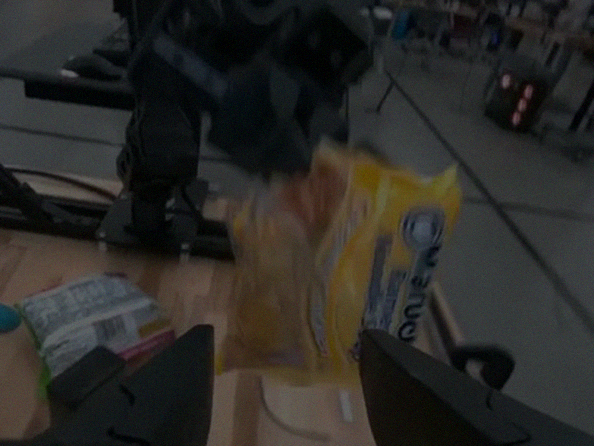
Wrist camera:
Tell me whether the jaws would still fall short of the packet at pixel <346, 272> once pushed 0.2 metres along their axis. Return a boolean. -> false
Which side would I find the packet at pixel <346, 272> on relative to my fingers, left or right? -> right
